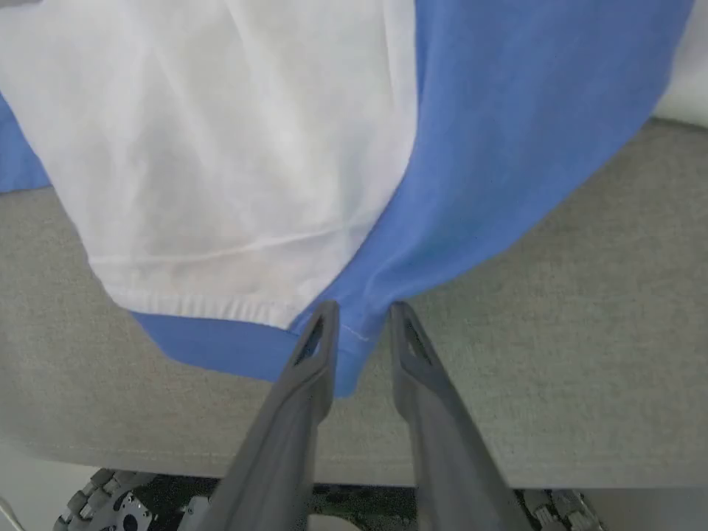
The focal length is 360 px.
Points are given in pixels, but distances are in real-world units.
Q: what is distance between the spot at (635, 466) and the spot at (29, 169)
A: Approx. 34.5cm.
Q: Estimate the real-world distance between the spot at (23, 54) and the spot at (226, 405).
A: Approx. 18.2cm.
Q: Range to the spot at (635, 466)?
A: Approx. 14.2cm.
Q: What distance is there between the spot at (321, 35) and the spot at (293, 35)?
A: Approx. 0.9cm.
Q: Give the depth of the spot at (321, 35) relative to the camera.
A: Approx. 11.9cm.
